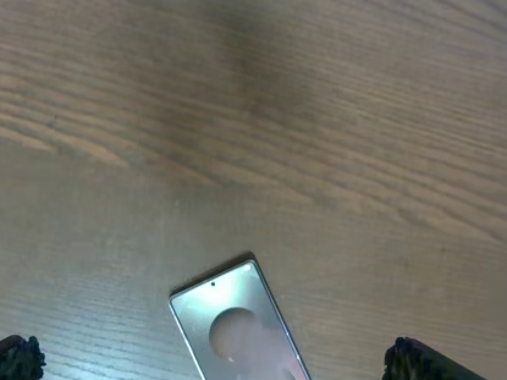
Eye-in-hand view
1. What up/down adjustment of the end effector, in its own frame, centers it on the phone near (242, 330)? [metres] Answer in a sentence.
For the arm to point straight at the phone near (242, 330), its up/down shift in the tool frame is 0.156 m down.
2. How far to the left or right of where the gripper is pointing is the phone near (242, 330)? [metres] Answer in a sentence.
With respect to the gripper tips, the lateral displacement of the phone near (242, 330) is 0.023 m to the right.
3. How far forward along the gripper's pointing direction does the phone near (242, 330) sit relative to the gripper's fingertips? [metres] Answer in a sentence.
Along where the gripper points, the separation between its tips and the phone near (242, 330) is 0.186 m.
